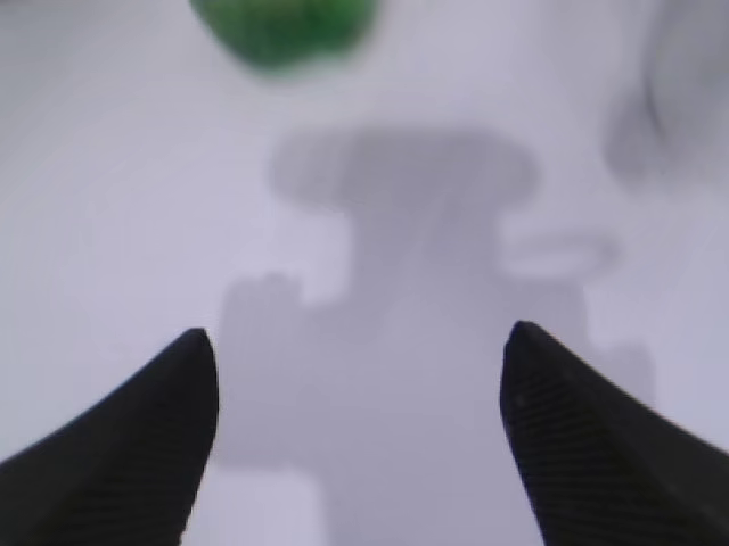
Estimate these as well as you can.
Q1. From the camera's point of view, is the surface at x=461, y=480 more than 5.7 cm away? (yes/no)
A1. yes

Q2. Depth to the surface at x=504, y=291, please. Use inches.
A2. That's 6.2 in.

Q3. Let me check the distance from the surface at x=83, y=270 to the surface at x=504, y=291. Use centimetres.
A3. That's roughly 13.2 cm.

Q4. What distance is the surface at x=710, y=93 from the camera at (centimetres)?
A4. Depth: 19.0 cm.

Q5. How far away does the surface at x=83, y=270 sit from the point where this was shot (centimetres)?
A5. Roughly 18.0 cm.

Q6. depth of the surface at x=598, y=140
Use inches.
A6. 7.2 in or so.

